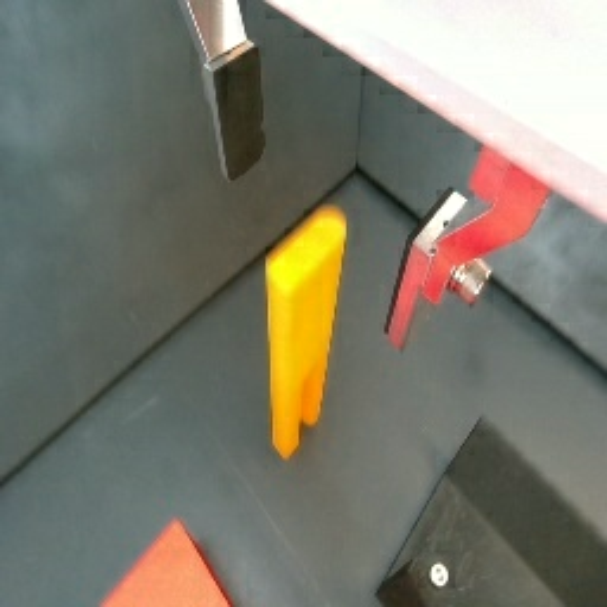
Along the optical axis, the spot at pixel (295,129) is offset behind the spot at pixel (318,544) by 0.114 meters.
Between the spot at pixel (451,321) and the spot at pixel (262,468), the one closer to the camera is the spot at pixel (262,468).
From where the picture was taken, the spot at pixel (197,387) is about 0.289 meters away.
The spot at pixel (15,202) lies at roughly 0.243 meters from the camera.
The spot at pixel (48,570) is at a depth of 0.230 meters.
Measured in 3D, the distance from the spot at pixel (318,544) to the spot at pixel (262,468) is 0.054 meters.
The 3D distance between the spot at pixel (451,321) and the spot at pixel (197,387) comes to 0.219 meters.
